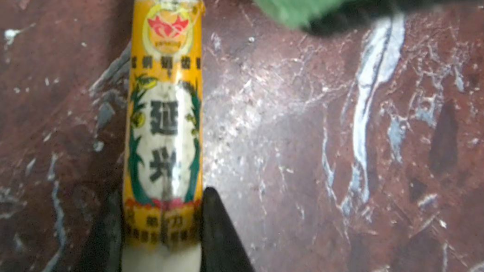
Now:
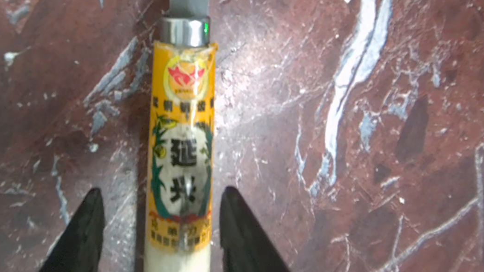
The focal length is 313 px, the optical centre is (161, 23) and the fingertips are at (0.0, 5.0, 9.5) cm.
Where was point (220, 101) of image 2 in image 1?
[238, 96]
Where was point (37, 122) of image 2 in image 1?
[36, 113]
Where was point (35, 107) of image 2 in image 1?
[34, 94]
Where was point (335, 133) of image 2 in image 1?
[363, 139]
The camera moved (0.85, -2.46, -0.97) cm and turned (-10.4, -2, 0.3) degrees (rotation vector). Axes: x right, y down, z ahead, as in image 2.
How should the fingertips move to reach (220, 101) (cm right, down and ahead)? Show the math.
Same point in image 1: (238, 96)
Lens distortion: small
Without the rotation = (238, 96) rotated by (10.4, 2, -0.3) degrees = (248, 38)
Shift in y = 38 - 101 = -63 px
Pixels from centre = 38 - 23 = 15 px
Depth = (focal length * move down - pixels from centre * move ahead) / shift = (313 * (-2.46) - 15 * (-0.97)) / (-63) = (-769.98 - (-14.55)) / (-63) = -755.43 / (-63) = 12.0 cm
Right of the camera: about 2.2 cm
Down from the camera: about 2.8 cm
From the fingertips = (right, down, depth) - fingertips = (2.2, 2.8, 12.0) - (0.0, 5.0, 9.5) = (2.2, -2.2, 2.5) cm
Between the fingers? no
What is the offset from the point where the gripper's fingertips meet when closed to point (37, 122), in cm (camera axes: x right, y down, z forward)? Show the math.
Same point in image 1: (36, 113)
Lens distortion: small
Without the rotation = (36, 113) rotated by (10.4, 2, -0.3) degrees = (53, 54)
Shift in y = 54 - 122 = -68 px
Pixels from centre = 54 - 23 = 31 px
Depth = (focal length * move down - pixels from centre * move ahead) / shift = (313 * (-2.46) - 31 * (-0.97)) / (-68) = (-769.98 - (-30.07)) / (-68) = -739.91 / (-68) = 10.9 cm
Right of the camera: about -4.3 cm
Down from the camera: about 3.2 cm
From the fingertips = (right, down, depth) - fingertips = (-4.3, 3.2, 10.9) - (0.0, 5.0, 9.5) = (-4.3, -1.8, 1.4) cm
Between the fingers? no
